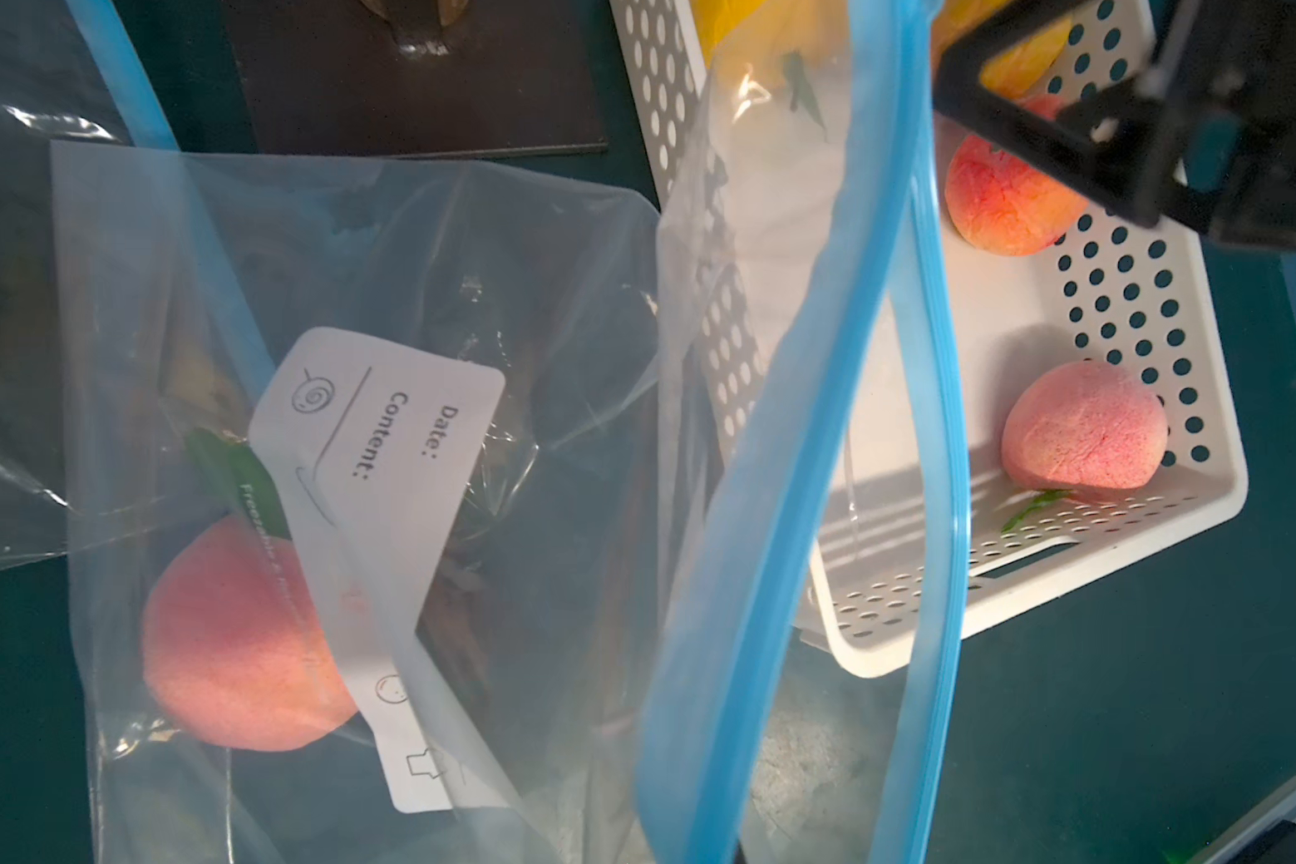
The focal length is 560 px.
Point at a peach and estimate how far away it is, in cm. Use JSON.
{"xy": [245, 637], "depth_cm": 19.8}
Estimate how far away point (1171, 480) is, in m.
0.30
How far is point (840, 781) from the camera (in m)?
0.29
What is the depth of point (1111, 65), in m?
0.28
